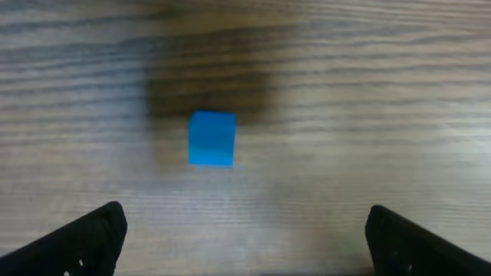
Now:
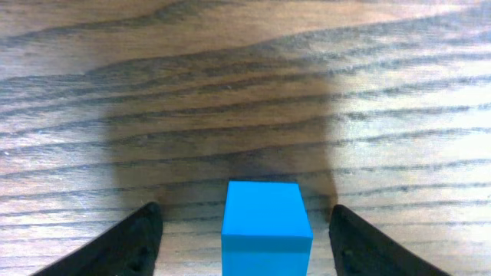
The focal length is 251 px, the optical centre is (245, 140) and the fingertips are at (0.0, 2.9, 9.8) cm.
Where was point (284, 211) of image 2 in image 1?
[222, 121]
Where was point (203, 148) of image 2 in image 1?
[180, 90]
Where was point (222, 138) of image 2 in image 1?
[191, 84]
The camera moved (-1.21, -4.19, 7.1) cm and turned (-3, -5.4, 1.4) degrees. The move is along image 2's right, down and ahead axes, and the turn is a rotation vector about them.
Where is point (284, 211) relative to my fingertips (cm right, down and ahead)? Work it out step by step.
In image 1: (222, 121)
Lens distortion: small
Without the rotation = (222, 121) rotated by (3, 5.4, -1.4) degrees = (245, 108)
Parallax in y = 108 - 211 = -103 px
Pixels from centre = 108 - 140 = -32 px
Depth = (focal length · move down - pixels from centre · move ahead) / parallax = (251 · (-4.19) - (-32) · 7.1) / (-103) = (-1051.69 - (-227.2)) / (-103) = -824.49 / (-103) = 8.0 cm
Right of the camera = (x - centre x) · depth / focal length = (284 - 245) · 8.0 / 251 = 1.2 cm
Down from the camera = (y - centre y) · depth / focal length = (211 - 140) · 8.0 / 251 = 2.3 cm
From the fingertips = (right, down, depth) - fingertips = (1.2, 2.3, 8.0) - (0.0, 2.9, 9.8) = (1.2, -0.6, -1.8) cm
Is that point where the fingertips would close? maybe
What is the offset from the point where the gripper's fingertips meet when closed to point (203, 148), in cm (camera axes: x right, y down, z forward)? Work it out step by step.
In image 1: (180, 90)
Lens distortion: small
Without the rotation = (180, 90) rotated by (3, 5.4, -1.4) degrees = (203, 79)
Parallax in y = 79 - 148 = -69 px
Pixels from centre = 79 - 140 = -61 px
Depth = (focal length · move down - pixels from centre · move ahead) / parallax = (251 · (-4.19) - (-61) · 7.1) / (-69) = (-1051.69 - (-433.1)) / (-69) = -618.59 / (-69) = 9.0 cm
Right of the camera = (x - centre x) · depth / focal length = (203 - 245) · 9.0 / 251 = -1.5 cm
Down from the camera = (y - centre y) · depth / focal length = (148 - 140) · 9.0 / 251 = 0.3 cm
From the fingertips = (right, down, depth) - fingertips = (-1.5, 0.3, 9.0) - (0.0, 2.9, 9.8) = (-1.5, -2.6, -0.8) cm
Is that point where the fingertips would close? no
